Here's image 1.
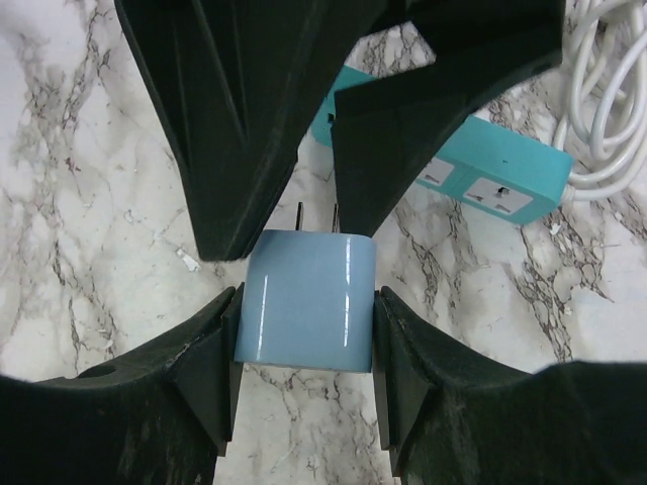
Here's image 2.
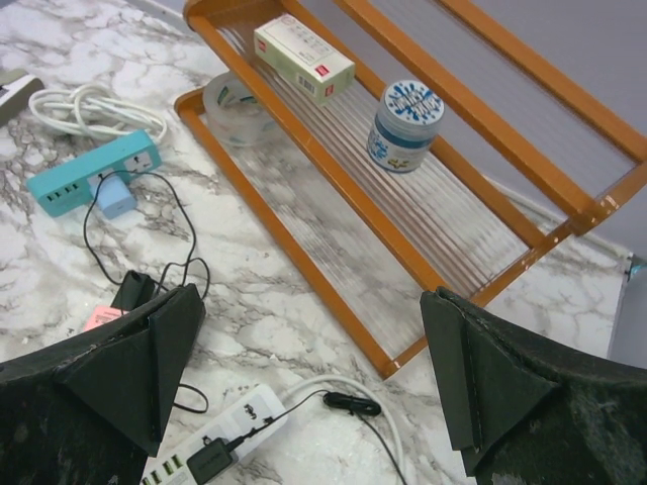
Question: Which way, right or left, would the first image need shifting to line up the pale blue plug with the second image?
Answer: Left

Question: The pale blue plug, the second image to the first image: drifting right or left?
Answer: Right

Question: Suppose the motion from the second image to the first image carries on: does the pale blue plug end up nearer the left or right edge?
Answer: Right

